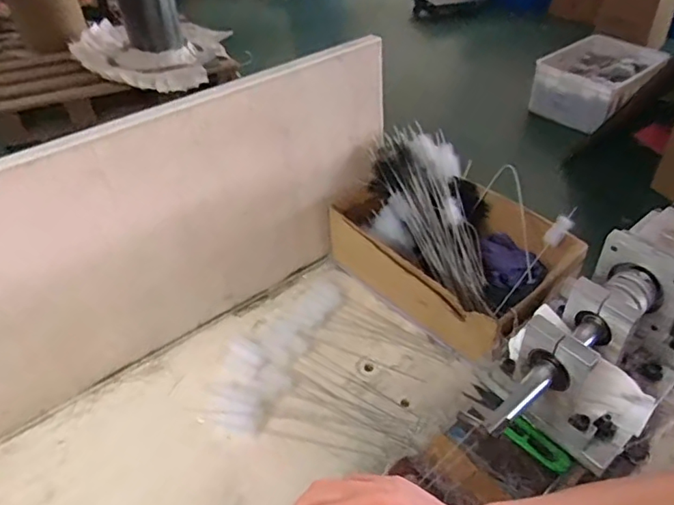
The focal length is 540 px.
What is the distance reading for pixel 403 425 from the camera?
0.570 m

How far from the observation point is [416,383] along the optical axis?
1.994ft

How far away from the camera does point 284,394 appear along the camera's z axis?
0.605 metres

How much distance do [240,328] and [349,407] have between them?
17.1 cm

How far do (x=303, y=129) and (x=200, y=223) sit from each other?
0.160 metres

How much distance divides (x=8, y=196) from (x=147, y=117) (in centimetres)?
13.2

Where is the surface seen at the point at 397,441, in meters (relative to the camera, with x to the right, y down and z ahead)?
(0.064, 0.196, 0.559)

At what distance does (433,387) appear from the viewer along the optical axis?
1.972ft

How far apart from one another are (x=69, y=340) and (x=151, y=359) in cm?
9.5

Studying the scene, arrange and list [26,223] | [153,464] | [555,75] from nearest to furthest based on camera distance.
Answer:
[26,223] → [153,464] → [555,75]

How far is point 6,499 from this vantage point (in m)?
0.538

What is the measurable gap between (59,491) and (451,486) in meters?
0.369

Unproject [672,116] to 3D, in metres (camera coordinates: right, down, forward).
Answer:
(1.288, -0.524, 1.963)

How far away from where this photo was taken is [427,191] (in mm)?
708

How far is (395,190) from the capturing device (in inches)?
27.94

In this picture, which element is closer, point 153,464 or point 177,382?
point 153,464

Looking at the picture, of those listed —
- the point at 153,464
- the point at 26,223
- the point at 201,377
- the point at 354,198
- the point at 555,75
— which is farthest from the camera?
the point at 555,75

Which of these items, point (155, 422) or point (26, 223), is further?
point (155, 422)

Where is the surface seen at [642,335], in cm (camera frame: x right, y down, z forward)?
(30.8, 8.4, 51.8)

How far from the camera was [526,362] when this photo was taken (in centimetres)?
46.1

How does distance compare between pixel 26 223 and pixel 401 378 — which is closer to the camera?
pixel 26 223

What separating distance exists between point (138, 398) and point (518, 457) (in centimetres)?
40.6

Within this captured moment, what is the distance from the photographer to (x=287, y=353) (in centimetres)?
63.9
